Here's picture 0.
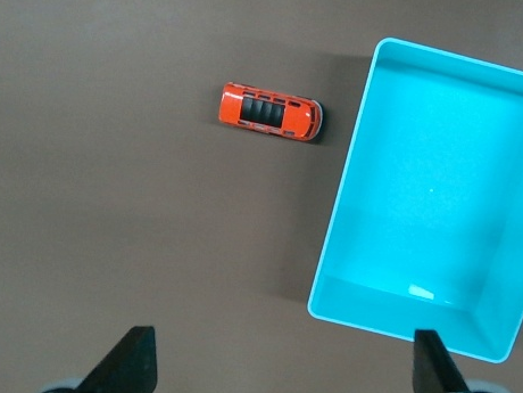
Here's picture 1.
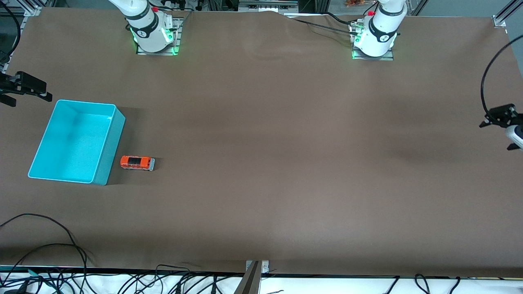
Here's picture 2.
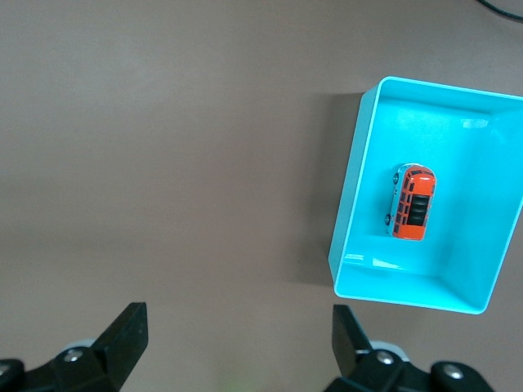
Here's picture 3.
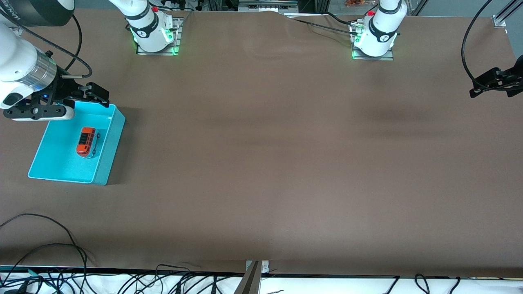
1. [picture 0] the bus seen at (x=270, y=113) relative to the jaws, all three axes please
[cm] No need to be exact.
4cm left, 10cm up, 36cm forward
